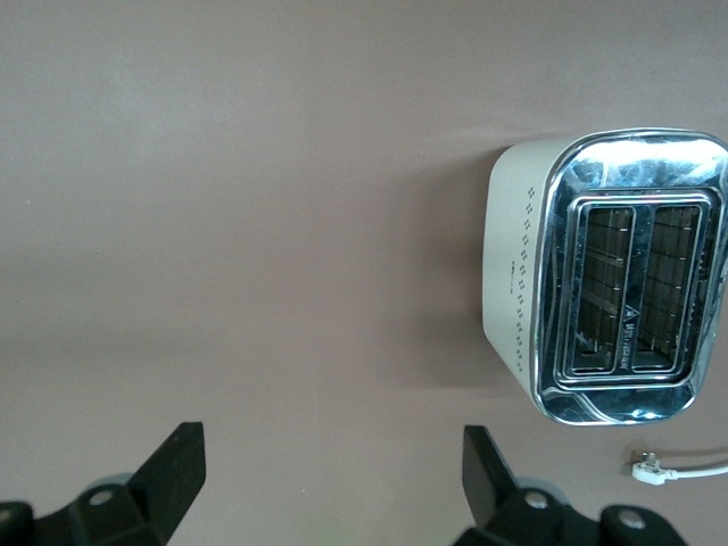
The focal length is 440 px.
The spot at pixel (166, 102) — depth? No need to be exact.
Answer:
48 centimetres from the camera.
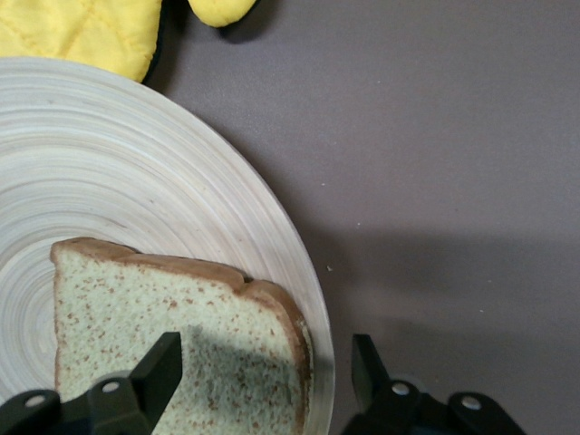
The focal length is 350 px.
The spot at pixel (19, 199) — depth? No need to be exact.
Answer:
19 centimetres from the camera.
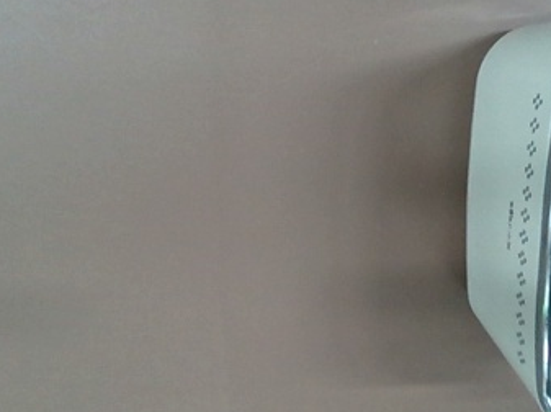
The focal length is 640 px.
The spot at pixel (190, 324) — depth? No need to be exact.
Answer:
54 centimetres from the camera.
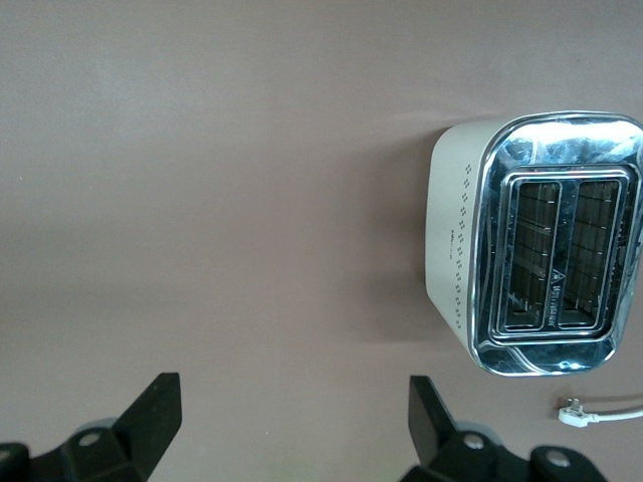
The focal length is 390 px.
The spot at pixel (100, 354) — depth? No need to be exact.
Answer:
56 centimetres from the camera.
